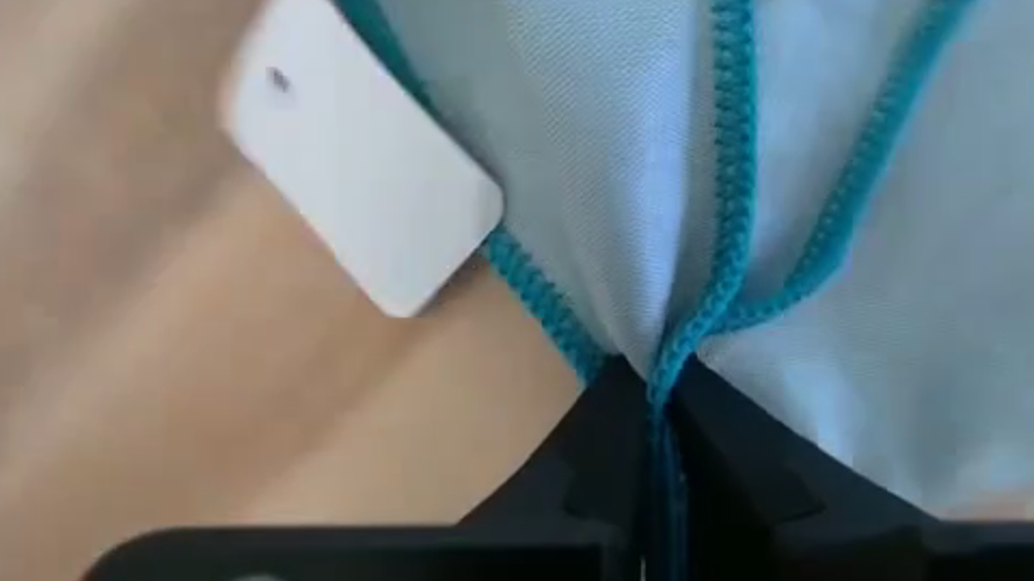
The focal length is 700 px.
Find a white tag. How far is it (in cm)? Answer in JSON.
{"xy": [376, 178], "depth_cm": 11.6}
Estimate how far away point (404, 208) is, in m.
0.116
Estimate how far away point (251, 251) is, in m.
0.123
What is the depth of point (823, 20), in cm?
10.8
